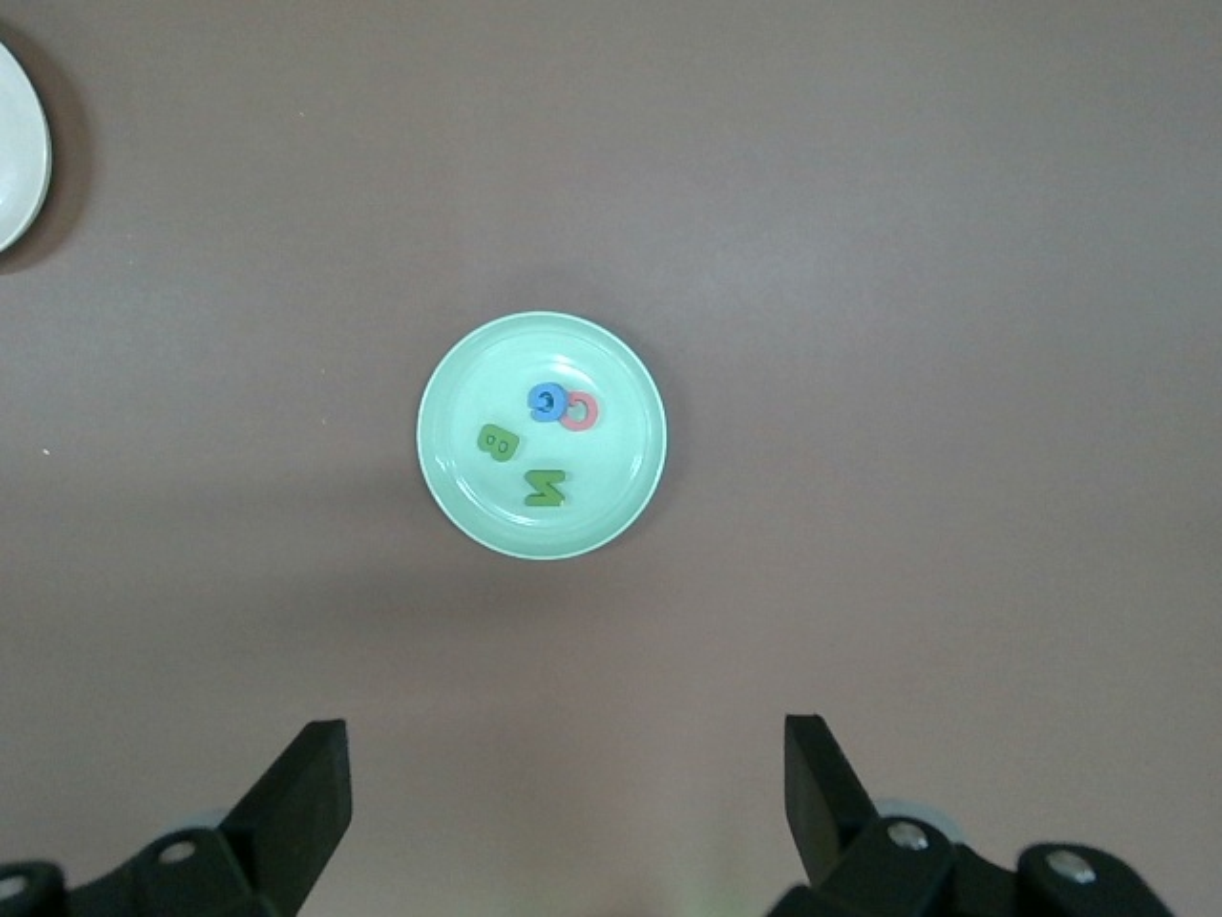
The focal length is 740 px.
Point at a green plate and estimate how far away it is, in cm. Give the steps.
Location: (541, 428)
Endpoints: (454, 347), (629, 523)
Size in pixels = sqrt((629 - 454)**2 + (523 - 347)**2) = 248 px
Actual size ~ 19.7 cm
Distance from the camera = focal length * actual size / size in pixels = 740 * 19.7 / 248 = 58.8 cm
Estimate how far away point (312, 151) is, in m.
0.580
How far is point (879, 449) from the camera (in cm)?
61.2
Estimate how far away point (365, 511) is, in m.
0.621
